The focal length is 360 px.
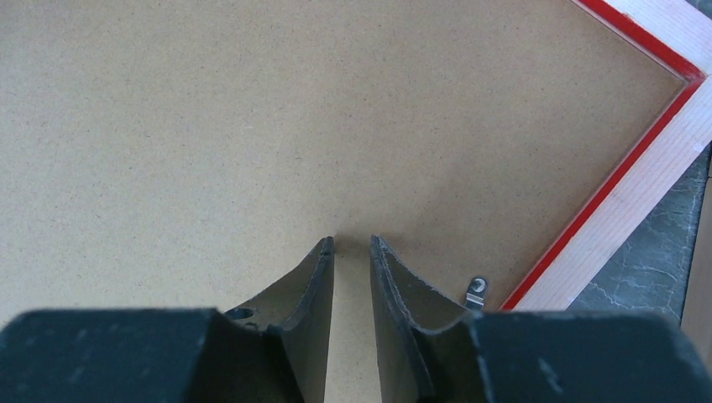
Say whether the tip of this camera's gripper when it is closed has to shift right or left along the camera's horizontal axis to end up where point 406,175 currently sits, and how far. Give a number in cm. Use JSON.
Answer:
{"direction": "right", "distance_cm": 2.3}

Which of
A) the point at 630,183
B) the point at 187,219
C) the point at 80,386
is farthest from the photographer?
the point at 187,219

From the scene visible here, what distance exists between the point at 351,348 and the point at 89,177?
0.141m

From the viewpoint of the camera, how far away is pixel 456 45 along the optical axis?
146 millimetres

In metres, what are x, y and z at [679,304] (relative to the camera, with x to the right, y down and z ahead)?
(0.140, 0.044, 0.155)

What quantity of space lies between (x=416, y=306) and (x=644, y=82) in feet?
0.446

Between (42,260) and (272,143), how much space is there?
0.407ft

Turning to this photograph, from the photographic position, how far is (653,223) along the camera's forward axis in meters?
0.154

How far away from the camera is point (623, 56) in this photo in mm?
140

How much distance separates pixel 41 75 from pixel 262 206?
0.116 metres

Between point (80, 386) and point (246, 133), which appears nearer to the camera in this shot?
point (80, 386)

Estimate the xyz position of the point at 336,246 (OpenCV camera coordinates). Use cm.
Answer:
(-0.8, 1.9, 15.7)

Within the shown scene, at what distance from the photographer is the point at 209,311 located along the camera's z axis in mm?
34

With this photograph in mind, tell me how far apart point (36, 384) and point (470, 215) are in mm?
142

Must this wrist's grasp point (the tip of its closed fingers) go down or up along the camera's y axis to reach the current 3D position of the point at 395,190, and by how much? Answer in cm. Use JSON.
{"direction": "up", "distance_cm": 2.2}

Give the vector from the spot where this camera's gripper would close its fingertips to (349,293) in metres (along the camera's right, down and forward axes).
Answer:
(-0.001, 0.022, 0.009)

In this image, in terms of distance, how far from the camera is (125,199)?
162mm

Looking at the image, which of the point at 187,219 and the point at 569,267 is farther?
the point at 187,219

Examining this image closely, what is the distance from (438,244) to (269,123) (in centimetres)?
8.8

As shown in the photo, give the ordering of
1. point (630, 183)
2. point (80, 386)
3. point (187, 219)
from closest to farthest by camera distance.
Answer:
point (80, 386) → point (630, 183) → point (187, 219)

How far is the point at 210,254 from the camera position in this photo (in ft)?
0.531

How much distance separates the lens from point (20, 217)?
16.8 cm

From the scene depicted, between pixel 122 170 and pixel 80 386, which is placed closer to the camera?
pixel 80 386

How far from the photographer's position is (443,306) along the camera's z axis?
3.07 inches

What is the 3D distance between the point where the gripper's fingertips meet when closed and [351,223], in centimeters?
1.0

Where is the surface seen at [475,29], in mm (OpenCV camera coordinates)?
(49, -70, 145)

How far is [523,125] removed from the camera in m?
0.145
